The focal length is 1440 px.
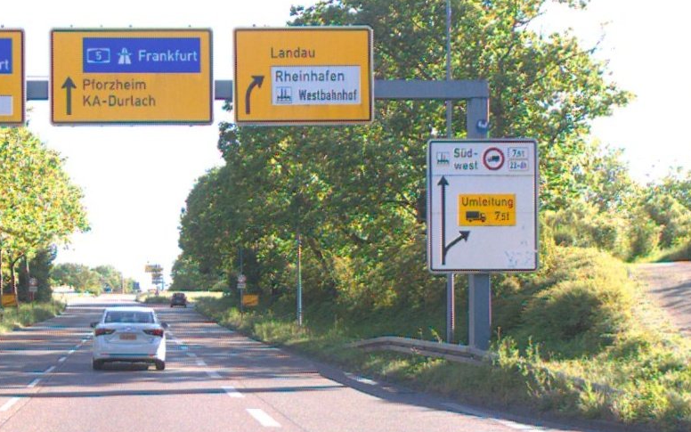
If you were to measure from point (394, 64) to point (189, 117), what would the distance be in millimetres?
12458

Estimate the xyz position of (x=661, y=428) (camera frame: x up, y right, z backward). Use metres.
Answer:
(-2.57, 3.95, -18.66)

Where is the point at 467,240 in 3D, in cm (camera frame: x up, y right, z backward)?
(-50, 260, -3155)

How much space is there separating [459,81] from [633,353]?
1717cm

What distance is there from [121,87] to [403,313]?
895 inches

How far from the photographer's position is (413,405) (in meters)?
24.0

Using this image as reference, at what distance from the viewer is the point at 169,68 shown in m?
30.7

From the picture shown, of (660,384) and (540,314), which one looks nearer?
(660,384)

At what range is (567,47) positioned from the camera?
119 feet

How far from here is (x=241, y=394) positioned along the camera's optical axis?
26.6 m

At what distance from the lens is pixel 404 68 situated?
38.1 m

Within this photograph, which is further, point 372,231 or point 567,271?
point 372,231

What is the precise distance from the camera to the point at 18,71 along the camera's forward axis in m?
30.1

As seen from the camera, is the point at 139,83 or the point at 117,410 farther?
the point at 139,83

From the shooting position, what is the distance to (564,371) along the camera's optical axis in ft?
73.4

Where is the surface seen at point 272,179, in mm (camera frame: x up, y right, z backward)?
(1467, -3064, -60311)

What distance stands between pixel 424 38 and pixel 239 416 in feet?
61.7

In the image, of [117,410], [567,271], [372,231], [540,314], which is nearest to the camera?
[117,410]

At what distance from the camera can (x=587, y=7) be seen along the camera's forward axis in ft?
119

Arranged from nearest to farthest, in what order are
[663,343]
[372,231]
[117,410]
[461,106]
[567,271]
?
[117,410], [663,343], [567,271], [461,106], [372,231]

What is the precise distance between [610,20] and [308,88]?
8667 millimetres

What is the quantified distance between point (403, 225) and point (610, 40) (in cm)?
1720

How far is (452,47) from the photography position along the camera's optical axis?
38.3 m
